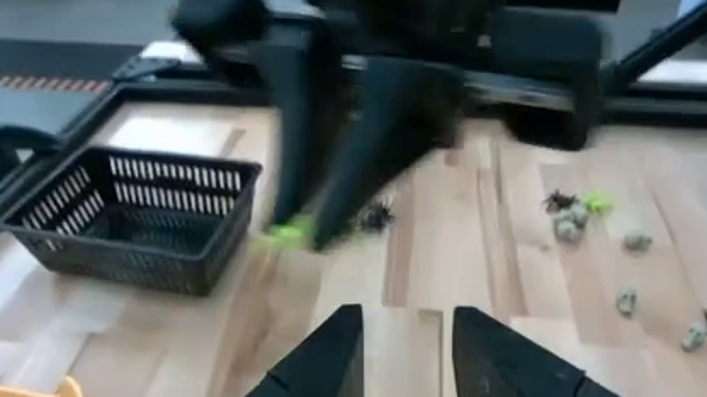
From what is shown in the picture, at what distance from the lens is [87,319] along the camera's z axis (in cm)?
37.0

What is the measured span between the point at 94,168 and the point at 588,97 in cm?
39.3

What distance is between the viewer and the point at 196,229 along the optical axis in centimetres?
44.4

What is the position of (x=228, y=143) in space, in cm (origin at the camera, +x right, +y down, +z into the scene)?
(-12.4, -5.4, 55.4)

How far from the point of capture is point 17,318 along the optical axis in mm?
371

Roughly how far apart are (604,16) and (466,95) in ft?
2.45

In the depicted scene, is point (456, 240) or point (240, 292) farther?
point (456, 240)

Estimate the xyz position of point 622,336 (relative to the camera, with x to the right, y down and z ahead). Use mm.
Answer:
(175, 90, 350)

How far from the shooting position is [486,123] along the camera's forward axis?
1.900 ft

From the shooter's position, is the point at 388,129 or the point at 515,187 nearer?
the point at 388,129

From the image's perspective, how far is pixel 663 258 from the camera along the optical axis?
40.9 centimetres

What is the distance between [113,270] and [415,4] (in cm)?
28.2

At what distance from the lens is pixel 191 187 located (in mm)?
445

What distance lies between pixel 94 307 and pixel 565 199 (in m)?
0.38

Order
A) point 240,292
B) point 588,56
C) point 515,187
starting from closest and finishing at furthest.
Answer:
point 588,56
point 240,292
point 515,187

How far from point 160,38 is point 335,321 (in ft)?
10.59

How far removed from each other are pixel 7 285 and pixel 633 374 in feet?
1.41

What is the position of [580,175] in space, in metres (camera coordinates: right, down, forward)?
(0.206, -0.021, 0.500)

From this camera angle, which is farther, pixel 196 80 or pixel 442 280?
pixel 196 80

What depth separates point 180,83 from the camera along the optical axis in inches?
24.79

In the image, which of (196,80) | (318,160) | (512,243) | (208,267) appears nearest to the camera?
(318,160)

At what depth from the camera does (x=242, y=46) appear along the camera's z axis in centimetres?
25.9

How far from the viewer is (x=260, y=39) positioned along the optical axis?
0.26m
